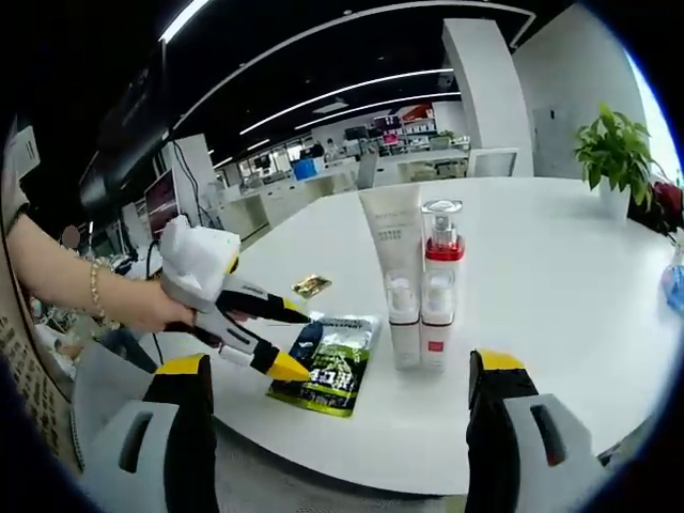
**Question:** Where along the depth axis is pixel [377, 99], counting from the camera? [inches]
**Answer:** 177.4

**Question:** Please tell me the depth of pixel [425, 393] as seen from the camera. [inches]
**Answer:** 7.4

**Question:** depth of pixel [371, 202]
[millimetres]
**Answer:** 211

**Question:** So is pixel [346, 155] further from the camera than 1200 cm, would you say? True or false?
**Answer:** false

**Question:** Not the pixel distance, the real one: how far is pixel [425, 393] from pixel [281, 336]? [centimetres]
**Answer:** 22.8

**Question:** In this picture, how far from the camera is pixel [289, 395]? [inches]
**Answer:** 8.9

